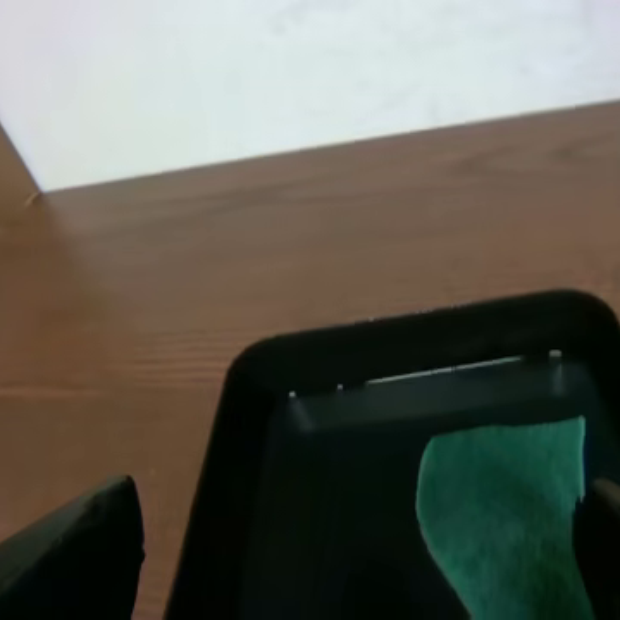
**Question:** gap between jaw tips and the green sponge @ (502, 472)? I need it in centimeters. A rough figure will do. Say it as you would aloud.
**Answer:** thirteen centimetres

